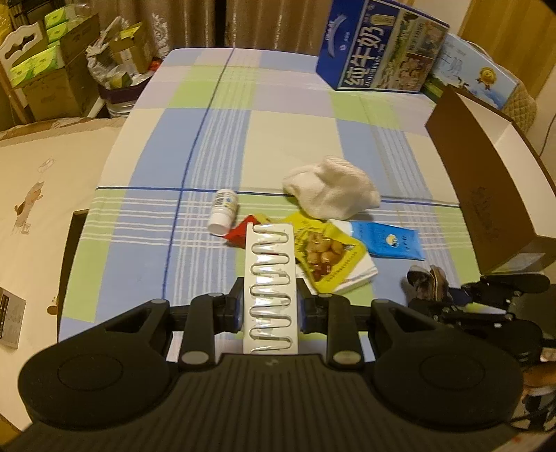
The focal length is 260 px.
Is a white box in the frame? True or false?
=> true
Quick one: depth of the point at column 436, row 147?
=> around 42.6 cm
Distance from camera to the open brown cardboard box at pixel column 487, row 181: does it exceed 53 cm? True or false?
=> false
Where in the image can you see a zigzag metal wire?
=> This image doesn't seem to have a zigzag metal wire in it.
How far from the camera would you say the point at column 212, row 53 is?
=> around 51.6 cm
